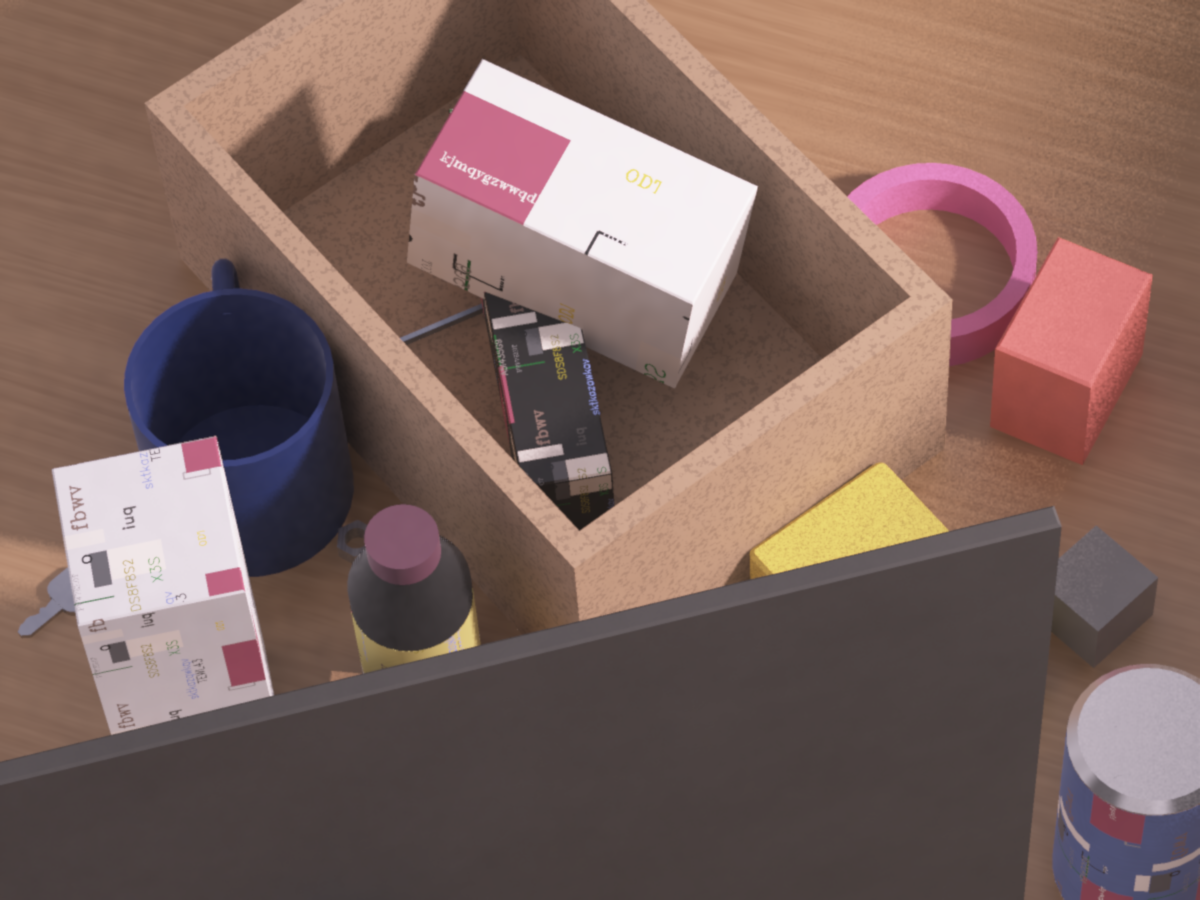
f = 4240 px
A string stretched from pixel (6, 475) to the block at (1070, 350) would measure 0.47 m.
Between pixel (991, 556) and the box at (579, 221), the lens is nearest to pixel (991, 556).
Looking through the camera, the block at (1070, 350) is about 1.81 m away.
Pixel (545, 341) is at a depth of 1.83 m.
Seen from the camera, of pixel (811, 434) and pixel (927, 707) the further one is pixel (811, 434).
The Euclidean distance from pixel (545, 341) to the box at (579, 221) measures 0.07 m.
